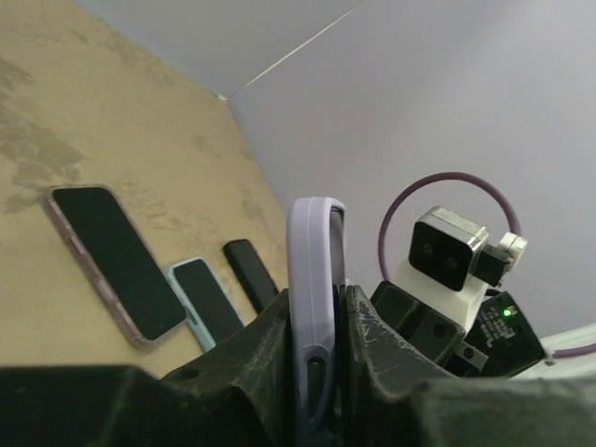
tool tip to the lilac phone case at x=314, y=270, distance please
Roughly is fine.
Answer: about 4 cm
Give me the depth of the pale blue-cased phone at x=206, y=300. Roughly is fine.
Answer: about 42 cm
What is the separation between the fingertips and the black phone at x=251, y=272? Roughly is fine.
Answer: about 41 cm
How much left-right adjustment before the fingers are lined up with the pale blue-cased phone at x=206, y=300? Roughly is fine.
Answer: left by 14 cm
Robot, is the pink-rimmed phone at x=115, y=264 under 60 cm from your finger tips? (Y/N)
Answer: Y
